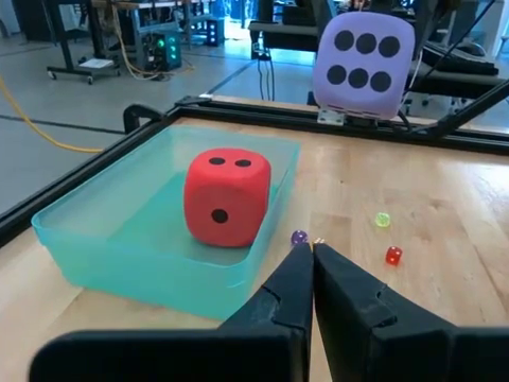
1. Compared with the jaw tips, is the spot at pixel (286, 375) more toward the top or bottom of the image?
Bottom
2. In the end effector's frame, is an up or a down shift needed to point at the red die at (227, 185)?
Down
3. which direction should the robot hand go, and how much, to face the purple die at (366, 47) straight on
Right: 6.5 cm, up: 7.5 cm
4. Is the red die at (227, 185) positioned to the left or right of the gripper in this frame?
Left
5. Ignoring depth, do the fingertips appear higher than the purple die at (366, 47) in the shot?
No
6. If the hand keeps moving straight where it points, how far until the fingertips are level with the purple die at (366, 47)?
~22.7 cm
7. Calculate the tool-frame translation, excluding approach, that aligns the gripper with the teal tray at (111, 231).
Left: 19.2 cm, down: 10.9 cm
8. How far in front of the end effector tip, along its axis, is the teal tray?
~23.8 cm
